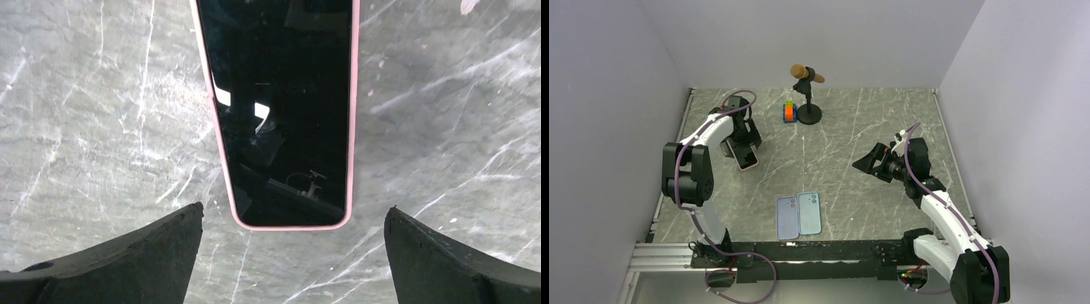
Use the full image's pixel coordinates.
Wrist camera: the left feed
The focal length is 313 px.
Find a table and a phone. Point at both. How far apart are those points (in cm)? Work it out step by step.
Table: pixel (499, 109), depth: about 17.4 cm
Phone: pixel (281, 109), depth: about 16.5 cm
Offset in the image plane: about 12.2 cm
Depth offset = 17.4 - 16.5 = 0.9 cm
Total distance = sqrt(offset in the image plane^2 + depth offset^2) = sqrt(12.2^2 + 0.9^2) = 12.2 cm
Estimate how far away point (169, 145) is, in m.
0.187
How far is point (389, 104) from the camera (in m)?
0.173
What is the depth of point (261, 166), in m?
0.183
